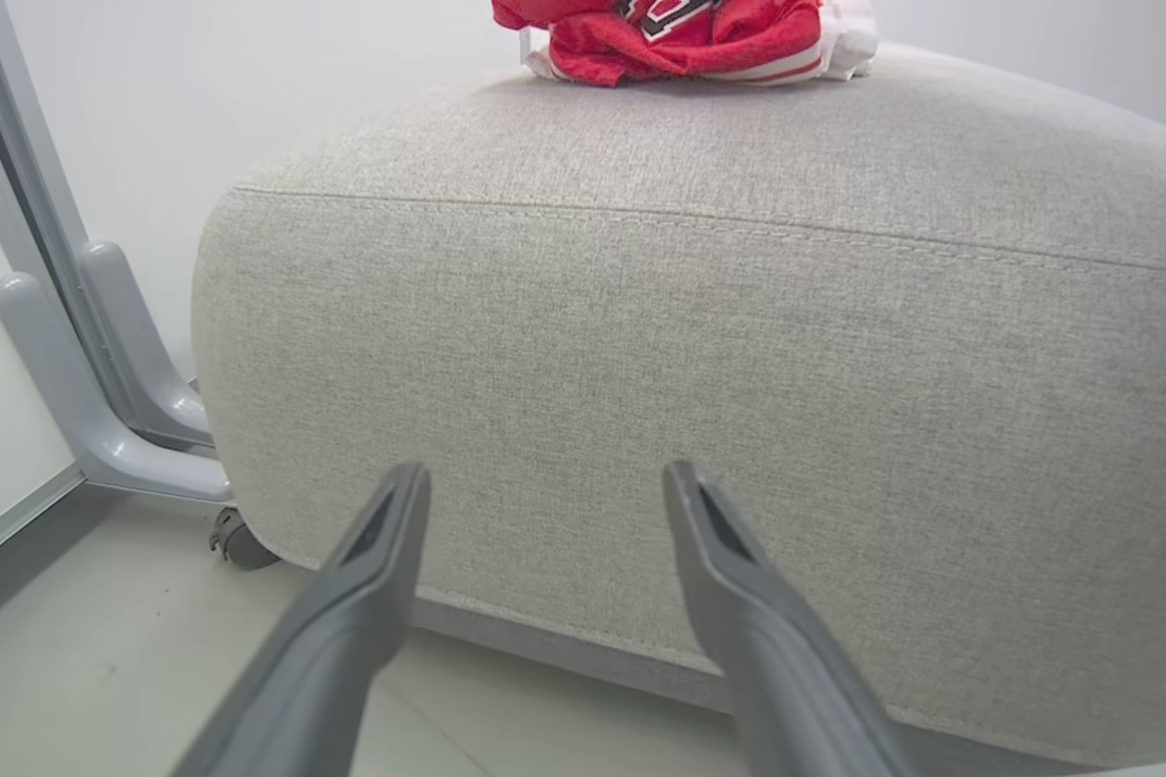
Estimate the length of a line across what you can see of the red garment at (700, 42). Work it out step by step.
True span ≈ 13.6 cm
Edges: (549, 42), (819, 42)
Apparent span = 819 - 549 = 270 px
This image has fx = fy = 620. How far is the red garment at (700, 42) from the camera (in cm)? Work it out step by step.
Depth = focal length * true span / apparent span = 620 * 13.6 / 270 = 31.2 cm
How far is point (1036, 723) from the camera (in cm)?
26.6
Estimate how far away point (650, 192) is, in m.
0.239
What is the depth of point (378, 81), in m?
0.852
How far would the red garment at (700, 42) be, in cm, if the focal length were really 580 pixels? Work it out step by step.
Depth = focal length * true span / apparent span = 580 * 13.6 / 270 = 29.2 cm
